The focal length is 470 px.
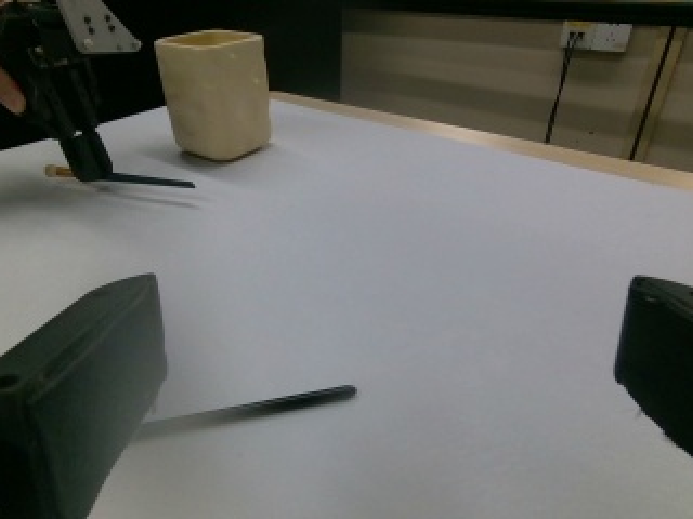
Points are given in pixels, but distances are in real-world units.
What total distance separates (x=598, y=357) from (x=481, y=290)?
0.245 ft

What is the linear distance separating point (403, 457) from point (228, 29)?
1.131 meters

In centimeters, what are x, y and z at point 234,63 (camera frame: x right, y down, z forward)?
(-10.2, -18.0, 43.0)

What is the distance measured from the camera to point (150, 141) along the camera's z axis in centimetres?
53.3

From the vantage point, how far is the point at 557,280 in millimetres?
296

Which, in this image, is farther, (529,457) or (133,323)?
(529,457)

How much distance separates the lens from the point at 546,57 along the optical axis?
1.359 meters

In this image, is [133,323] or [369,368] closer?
[133,323]

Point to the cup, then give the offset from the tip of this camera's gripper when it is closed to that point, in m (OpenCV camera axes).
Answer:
(213,91), offset (-0.130, -0.160, 0.316)

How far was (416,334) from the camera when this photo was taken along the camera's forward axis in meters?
0.260

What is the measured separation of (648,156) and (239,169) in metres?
1.350

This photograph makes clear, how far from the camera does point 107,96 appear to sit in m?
0.894

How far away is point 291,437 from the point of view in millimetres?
207

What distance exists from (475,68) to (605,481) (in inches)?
59.25

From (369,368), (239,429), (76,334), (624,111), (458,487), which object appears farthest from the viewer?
(624,111)

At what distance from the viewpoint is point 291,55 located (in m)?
1.288

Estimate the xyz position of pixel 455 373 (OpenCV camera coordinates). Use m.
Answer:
(0.055, 0.057, 0.236)

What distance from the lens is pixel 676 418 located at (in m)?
0.075
